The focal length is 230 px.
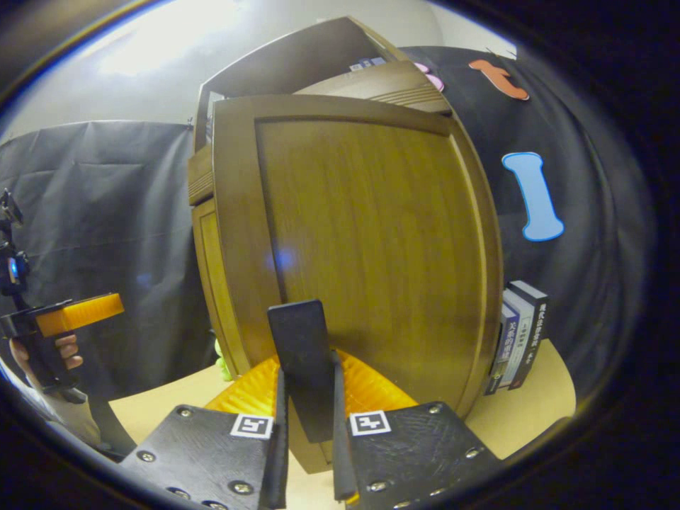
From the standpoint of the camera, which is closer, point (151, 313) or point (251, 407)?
point (251, 407)

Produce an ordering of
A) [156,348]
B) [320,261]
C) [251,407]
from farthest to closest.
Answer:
[156,348]
[320,261]
[251,407]

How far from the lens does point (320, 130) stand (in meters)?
0.156

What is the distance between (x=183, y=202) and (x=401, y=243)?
3.648 feet

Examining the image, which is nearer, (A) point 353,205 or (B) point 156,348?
(A) point 353,205

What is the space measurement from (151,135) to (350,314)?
1410 millimetres

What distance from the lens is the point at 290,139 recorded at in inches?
5.77

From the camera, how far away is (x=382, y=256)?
17.1cm

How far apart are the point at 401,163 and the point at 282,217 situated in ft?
0.391

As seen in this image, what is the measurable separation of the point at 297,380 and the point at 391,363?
9.2 cm

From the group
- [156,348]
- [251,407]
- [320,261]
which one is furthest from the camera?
[156,348]

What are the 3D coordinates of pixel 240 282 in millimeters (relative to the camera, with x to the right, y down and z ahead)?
(-57, 18, 122)

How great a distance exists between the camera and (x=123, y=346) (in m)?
0.563

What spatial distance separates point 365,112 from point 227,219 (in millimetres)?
163

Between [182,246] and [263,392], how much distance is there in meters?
1.030

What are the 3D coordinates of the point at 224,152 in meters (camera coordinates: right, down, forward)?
(-0.071, -0.076, 0.119)

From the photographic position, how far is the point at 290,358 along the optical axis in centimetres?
11.4

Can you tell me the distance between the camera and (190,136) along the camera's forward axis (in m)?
0.890

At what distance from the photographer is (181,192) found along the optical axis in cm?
89.4

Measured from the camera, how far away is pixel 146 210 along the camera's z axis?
0.740 meters

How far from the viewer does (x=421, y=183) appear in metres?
0.188

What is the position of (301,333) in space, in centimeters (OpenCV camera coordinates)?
(-2.0, 5.0, 11.8)
